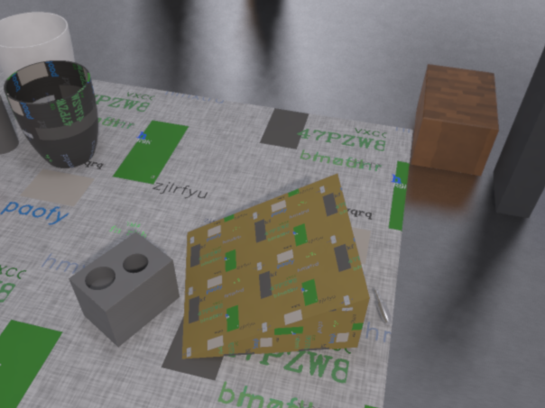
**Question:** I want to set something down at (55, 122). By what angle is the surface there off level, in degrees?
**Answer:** 88

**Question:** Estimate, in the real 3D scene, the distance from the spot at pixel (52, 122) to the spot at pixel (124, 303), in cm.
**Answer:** 25.6

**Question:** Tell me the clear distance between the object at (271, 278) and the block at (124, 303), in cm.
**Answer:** 0.5

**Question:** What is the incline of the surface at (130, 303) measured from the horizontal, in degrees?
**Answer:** 90

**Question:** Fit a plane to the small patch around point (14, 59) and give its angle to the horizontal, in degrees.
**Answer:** 87

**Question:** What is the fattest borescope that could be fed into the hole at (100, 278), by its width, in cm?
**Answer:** 2.7

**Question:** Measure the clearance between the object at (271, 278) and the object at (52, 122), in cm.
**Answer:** 17.7

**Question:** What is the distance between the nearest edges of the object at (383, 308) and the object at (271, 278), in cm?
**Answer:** 2.7

